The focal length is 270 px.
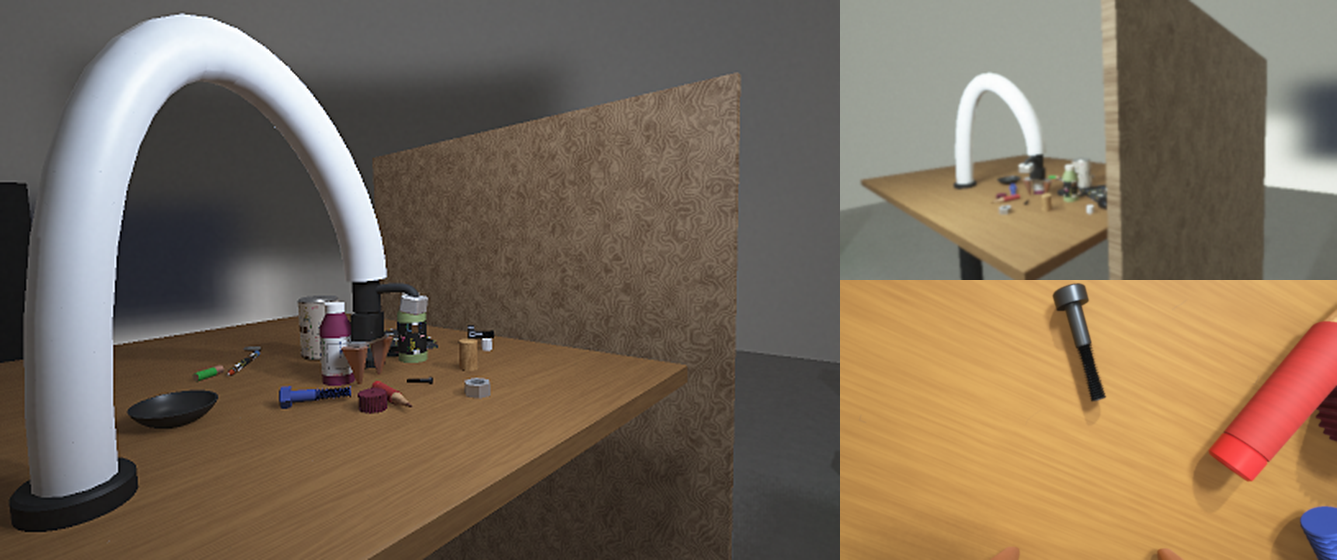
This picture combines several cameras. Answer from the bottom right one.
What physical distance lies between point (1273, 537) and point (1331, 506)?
27mm

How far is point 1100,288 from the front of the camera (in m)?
0.097

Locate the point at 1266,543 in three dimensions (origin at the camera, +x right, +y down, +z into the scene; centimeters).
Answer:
(7.6, 5.3, 11.8)

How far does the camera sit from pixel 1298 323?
102 mm

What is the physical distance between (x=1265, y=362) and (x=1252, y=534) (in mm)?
71

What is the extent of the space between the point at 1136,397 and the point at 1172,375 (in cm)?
1.6

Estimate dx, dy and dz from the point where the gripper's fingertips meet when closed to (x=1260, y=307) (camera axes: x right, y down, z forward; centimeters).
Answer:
(6.3, -9.5, -1.2)

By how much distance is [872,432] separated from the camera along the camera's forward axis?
0.103m

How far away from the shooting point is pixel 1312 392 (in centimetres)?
8.8

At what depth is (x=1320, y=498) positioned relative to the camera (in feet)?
0.377

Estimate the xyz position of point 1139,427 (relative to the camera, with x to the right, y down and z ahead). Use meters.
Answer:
(0.020, 0.003, 0.106)

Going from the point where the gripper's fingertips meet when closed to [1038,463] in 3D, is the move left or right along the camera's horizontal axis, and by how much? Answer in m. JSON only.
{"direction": "left", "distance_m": 0.020}

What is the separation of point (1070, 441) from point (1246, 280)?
0.284 ft

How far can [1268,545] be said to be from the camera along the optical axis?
11.8cm

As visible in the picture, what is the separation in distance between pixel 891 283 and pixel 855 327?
2.0 cm

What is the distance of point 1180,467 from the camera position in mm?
110

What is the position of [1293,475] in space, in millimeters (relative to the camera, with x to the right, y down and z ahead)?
(84, 23, 112)

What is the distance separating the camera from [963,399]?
4.02 inches

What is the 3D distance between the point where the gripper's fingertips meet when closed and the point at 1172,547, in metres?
0.036

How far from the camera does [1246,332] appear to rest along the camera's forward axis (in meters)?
0.101

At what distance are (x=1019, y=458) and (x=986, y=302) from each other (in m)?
0.058
